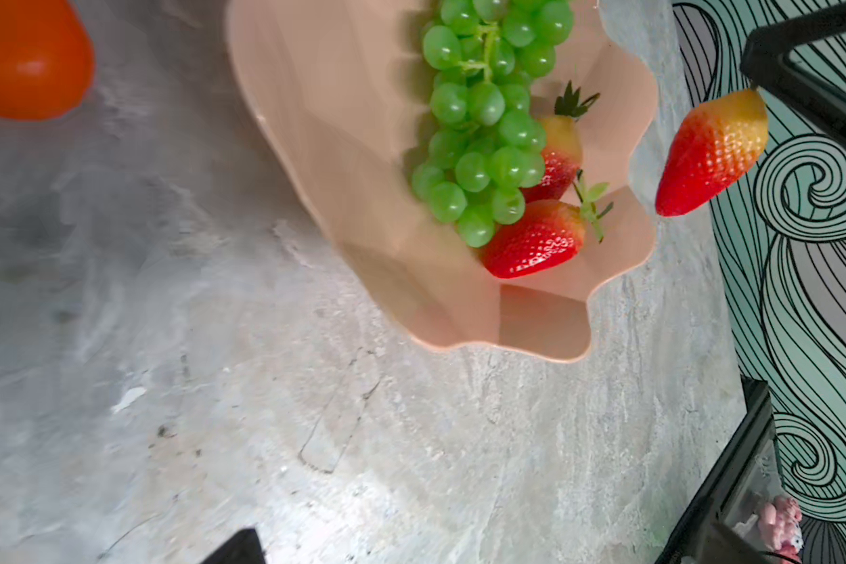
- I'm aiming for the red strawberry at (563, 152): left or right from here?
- right
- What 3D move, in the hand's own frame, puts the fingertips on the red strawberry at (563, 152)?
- right by 1.8in, up by 1.3in, forward by 7.9in
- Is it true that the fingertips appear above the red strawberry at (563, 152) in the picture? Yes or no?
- no
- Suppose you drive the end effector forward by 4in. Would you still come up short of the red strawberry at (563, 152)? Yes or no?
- yes
